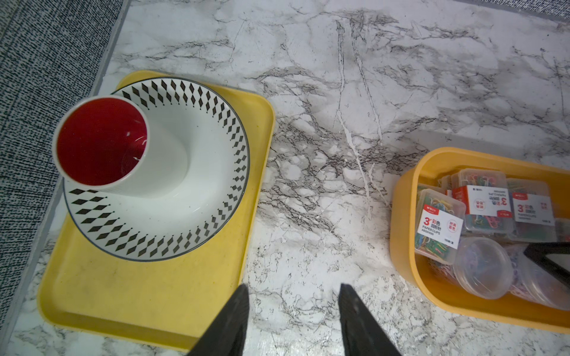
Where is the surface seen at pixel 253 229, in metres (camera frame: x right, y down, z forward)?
(-0.049, 0.058, 0.256)

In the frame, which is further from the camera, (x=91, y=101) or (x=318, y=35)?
(x=318, y=35)

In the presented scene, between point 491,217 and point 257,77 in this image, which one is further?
point 257,77

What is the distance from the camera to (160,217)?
0.242 metres

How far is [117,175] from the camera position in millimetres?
219

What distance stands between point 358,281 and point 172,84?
0.325 m

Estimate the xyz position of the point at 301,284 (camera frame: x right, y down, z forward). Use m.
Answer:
(0.012, 0.120, 0.248)

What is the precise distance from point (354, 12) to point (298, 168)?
26.2cm

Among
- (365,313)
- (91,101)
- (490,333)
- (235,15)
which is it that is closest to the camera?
(365,313)

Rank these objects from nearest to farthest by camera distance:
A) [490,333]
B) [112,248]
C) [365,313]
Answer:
1. [365,313]
2. [112,248]
3. [490,333]

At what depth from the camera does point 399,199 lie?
0.245 meters

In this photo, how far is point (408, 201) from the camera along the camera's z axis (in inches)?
8.58

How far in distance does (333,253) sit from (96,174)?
0.270 meters

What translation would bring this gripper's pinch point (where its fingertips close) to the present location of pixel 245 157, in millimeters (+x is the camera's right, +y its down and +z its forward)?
(-54, -77, 138)

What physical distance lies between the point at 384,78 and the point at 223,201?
28.8 cm

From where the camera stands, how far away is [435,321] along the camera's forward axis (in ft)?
0.821

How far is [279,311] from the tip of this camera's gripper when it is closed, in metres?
0.176

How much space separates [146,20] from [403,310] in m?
0.521

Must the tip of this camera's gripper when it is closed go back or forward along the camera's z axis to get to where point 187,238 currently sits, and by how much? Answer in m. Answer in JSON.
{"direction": "forward", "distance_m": 0.130}

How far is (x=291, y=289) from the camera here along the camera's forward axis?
0.808 ft

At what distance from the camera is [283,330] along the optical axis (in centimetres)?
23.8

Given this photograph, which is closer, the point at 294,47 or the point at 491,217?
the point at 491,217

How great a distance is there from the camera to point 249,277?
246 mm

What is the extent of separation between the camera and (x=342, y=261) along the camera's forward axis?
25.6 centimetres

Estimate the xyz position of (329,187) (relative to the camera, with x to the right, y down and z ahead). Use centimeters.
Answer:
(5.2, 0.8, 27.1)

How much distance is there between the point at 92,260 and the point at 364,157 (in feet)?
1.190

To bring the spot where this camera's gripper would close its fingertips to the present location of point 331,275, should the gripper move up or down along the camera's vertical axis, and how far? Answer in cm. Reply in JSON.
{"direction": "down", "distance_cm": 6.1}
